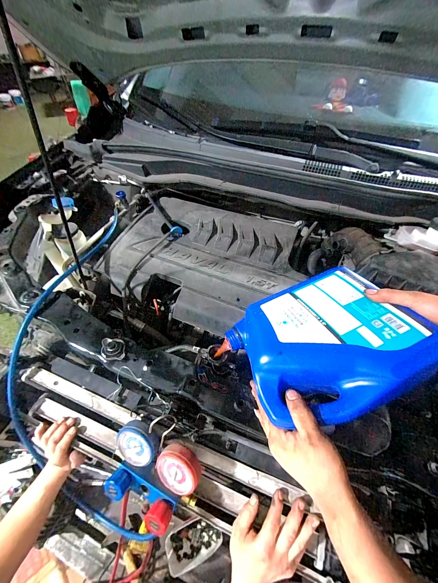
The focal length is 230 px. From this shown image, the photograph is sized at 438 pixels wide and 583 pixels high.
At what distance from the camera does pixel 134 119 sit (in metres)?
0.824

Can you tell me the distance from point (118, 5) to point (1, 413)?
94.5cm

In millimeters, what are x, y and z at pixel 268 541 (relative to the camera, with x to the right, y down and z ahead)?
(74, 376, 350)

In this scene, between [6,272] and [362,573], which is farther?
[6,272]

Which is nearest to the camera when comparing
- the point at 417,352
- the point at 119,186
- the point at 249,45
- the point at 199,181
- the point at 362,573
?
the point at 362,573

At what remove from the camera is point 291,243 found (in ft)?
2.284

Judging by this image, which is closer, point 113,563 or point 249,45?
point 249,45

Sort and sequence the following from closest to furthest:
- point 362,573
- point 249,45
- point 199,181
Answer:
point 362,573
point 249,45
point 199,181

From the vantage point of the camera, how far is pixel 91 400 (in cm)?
47.2

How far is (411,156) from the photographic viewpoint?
62.8 cm

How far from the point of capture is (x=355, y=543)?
0.242 metres

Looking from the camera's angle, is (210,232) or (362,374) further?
(210,232)

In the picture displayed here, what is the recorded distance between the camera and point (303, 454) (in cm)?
28.2

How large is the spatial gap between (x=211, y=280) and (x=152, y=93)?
77.3 cm

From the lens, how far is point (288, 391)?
1.065 feet

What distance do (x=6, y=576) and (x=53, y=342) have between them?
442mm

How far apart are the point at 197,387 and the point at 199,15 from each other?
788 millimetres

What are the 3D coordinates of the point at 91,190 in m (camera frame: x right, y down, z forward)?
(-0.461, -0.365, 0.843)

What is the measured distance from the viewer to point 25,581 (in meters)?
1.127

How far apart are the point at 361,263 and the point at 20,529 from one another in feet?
3.239

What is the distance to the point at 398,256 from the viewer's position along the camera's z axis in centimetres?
54.0

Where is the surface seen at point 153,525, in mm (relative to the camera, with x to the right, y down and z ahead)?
(-102, 362, 361)

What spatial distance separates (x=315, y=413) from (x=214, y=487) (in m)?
0.283
